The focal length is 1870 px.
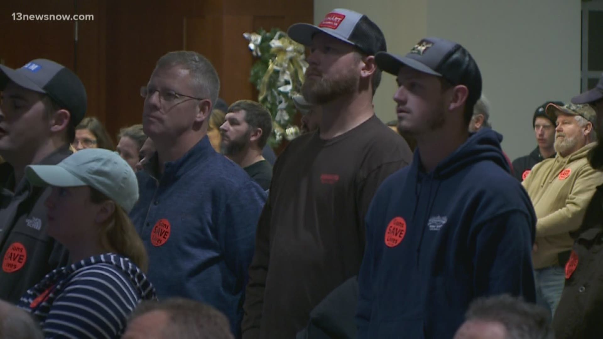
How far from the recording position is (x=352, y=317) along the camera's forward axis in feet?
19.3

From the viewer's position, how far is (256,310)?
6.54 meters

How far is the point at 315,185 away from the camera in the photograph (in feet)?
20.4

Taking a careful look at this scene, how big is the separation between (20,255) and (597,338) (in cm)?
204

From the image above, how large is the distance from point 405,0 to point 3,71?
1046 centimetres

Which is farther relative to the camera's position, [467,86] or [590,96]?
[590,96]

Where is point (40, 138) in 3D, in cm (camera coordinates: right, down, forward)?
(-96, -11, 685)

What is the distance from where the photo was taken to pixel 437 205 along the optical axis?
5.29 metres

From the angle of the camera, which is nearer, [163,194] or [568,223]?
[163,194]

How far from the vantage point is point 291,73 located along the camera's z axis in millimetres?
17578

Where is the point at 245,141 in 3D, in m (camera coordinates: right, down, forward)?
(-0.37, -0.18, 12.21)

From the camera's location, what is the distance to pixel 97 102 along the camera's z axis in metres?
18.6

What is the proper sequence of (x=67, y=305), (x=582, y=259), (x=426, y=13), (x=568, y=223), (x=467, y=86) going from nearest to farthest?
(x=67, y=305) < (x=467, y=86) < (x=582, y=259) < (x=568, y=223) < (x=426, y=13)

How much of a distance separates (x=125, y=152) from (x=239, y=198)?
599 centimetres

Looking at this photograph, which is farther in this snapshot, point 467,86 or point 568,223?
point 568,223

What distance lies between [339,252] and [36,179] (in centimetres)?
112

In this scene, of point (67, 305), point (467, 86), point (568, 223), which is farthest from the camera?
point (568, 223)

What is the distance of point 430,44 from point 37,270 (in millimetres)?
1455

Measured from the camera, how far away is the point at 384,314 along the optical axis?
17.4ft

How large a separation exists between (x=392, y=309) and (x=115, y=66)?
13787mm

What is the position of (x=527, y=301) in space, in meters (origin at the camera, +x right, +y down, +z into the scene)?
(0.60, 0.35, 4.98)

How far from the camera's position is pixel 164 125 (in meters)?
7.12

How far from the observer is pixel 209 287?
668cm
